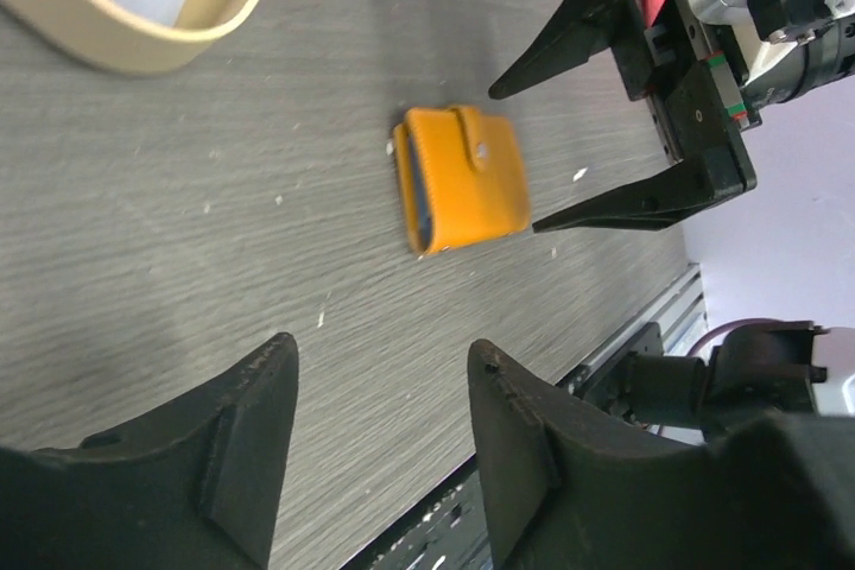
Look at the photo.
Which image half, left or right, should the arm drop a lid in so it is on the other side from the part of the oval tan tray at (105, 35)?
Answer: right
To slide the oval tan tray at (105, 35) to the nearest side edge of the photo, which way should it move, left or right?
Answer: left
